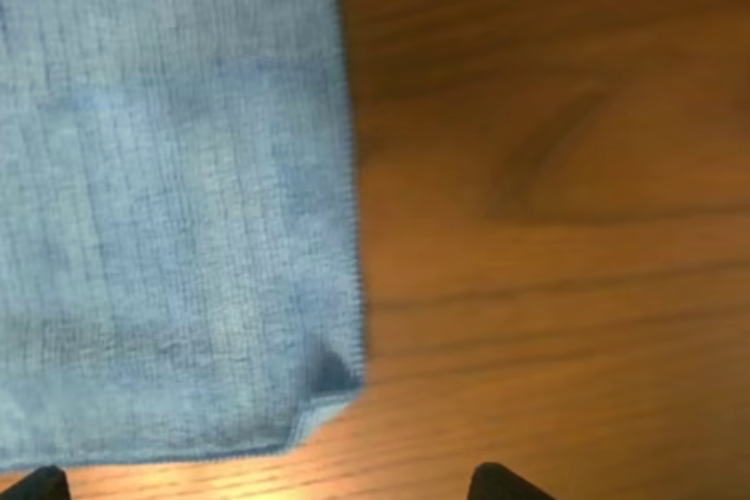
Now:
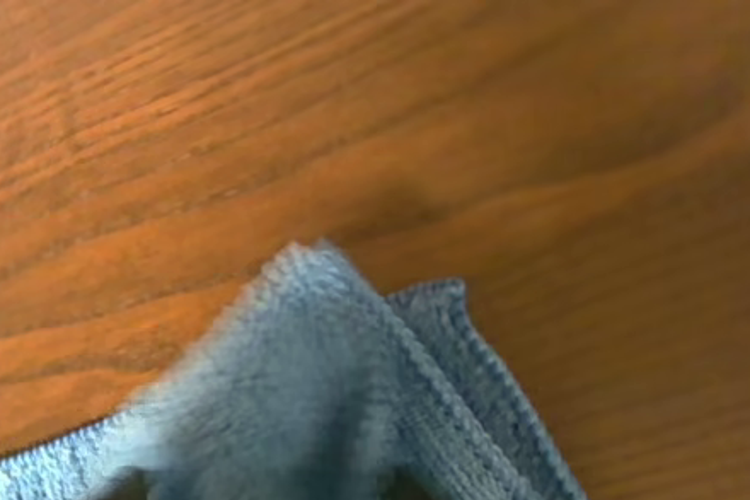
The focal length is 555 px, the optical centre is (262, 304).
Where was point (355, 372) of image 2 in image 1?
out of view
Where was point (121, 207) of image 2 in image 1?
out of view
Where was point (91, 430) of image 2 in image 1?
out of view
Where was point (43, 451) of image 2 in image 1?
out of view
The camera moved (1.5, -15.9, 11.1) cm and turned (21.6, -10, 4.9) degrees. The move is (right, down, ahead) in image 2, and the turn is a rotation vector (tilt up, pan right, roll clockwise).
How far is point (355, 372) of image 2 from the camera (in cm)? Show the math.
Same point in image 1: out of view, so can't triangulate
Depth ≈ 13.2 cm
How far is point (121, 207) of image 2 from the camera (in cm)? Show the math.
Same point in image 1: out of view, so can't triangulate
Depth ≈ 17.1 cm
